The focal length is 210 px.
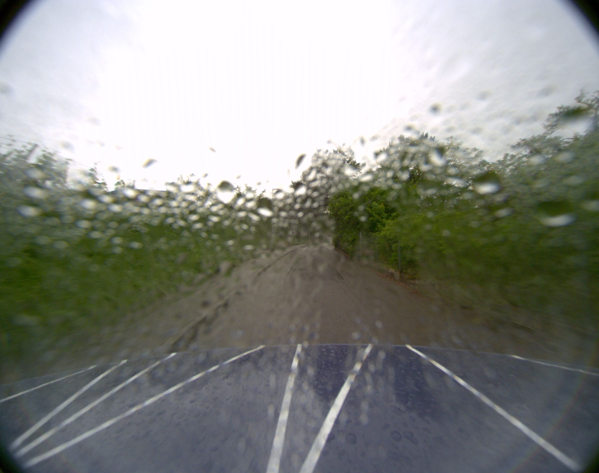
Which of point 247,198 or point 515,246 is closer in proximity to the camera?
point 515,246

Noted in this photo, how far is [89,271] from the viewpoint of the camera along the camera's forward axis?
4372 mm

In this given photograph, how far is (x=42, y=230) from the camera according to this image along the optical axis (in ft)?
15.5

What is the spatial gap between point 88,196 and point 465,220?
11.4 m

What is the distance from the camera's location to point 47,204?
5686 millimetres

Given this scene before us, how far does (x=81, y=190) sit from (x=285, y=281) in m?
7.49

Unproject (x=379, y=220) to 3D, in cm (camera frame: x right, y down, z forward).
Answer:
(413, -96, 1100)

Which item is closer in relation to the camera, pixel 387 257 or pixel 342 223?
pixel 387 257

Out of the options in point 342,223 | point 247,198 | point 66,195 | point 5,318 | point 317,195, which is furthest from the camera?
point 247,198

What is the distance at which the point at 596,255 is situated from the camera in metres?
3.11

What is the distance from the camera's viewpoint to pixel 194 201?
2201 cm

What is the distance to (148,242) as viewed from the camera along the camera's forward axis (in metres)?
6.82

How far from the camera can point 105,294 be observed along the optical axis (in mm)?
3945

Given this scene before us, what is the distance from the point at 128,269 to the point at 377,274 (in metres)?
8.03

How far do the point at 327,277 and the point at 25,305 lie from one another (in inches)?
293

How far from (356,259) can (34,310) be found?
11.6 m

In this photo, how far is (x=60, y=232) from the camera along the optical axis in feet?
16.7

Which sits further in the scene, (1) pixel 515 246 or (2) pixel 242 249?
(2) pixel 242 249

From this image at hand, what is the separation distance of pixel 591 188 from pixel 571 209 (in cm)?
59

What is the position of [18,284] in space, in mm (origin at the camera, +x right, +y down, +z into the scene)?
(-4566, 737, 3400)

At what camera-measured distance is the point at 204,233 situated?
39.7 feet

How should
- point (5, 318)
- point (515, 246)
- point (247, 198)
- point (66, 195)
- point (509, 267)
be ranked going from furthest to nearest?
point (247, 198), point (66, 195), point (509, 267), point (515, 246), point (5, 318)

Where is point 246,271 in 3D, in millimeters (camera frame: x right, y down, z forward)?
(-2417, 1446, 9399)
